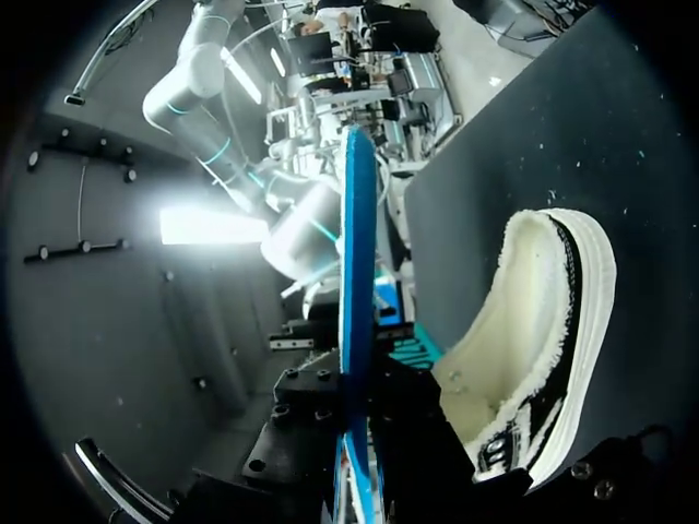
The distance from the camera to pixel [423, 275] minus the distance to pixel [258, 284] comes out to -10.7 feet.
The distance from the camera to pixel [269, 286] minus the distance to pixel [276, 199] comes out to 12.2 feet.
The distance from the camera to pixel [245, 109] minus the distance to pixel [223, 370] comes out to 1.5 feet.
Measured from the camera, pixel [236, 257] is 10.5 feet away.
